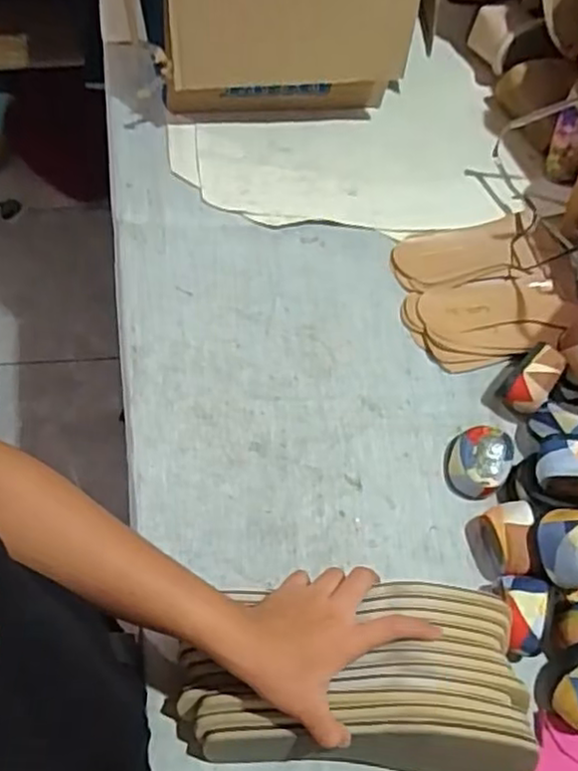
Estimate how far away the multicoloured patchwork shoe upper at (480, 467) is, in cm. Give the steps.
Endpoints: (480, 424), (480, 500)
Physical size ≈ 6.8 cm
Apparent size = 500 - 424 = 76 px
Focal length ≈ 680 px
Distance from the camera = focal length · physical size / apparent size = 680 · 6.8 / 76 = 60.8 cm
